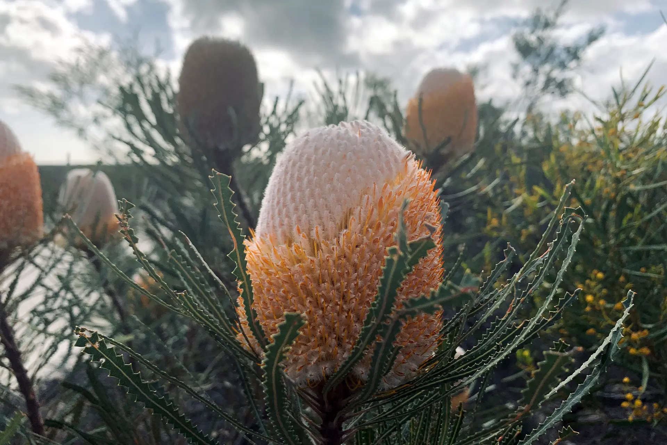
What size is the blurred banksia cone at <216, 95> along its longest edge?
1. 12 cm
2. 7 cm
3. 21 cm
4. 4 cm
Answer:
1
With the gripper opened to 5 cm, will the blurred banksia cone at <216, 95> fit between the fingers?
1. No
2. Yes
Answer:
1
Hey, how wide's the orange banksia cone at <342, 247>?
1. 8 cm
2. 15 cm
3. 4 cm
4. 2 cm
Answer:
1
